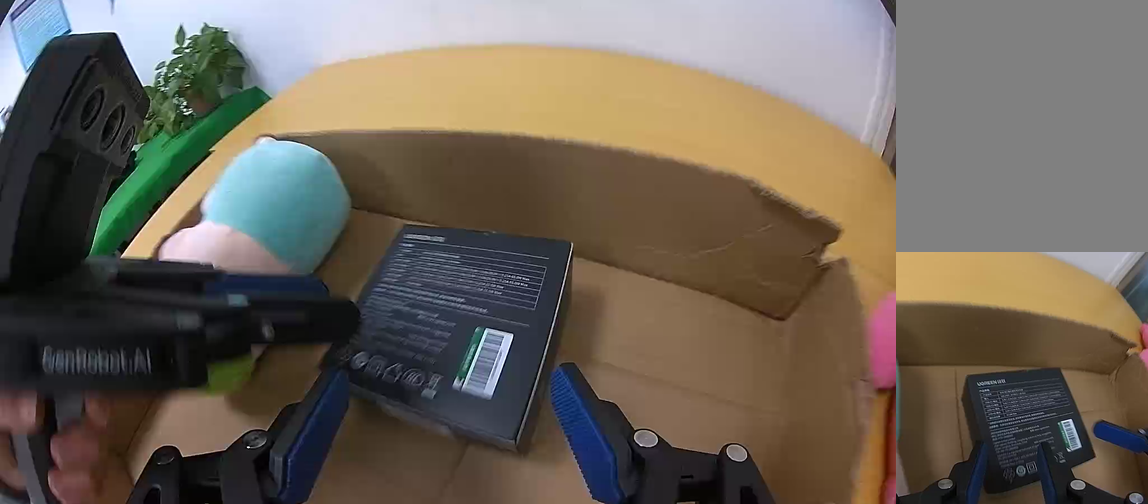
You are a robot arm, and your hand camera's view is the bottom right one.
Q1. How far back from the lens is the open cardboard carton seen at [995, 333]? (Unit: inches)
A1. 7.1

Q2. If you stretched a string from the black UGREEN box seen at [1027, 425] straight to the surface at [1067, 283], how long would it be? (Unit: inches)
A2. 18.6

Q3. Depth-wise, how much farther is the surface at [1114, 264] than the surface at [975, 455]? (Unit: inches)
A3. 21.8

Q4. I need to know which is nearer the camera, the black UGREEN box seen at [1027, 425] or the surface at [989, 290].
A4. black UGREEN box seen at [1027, 425]

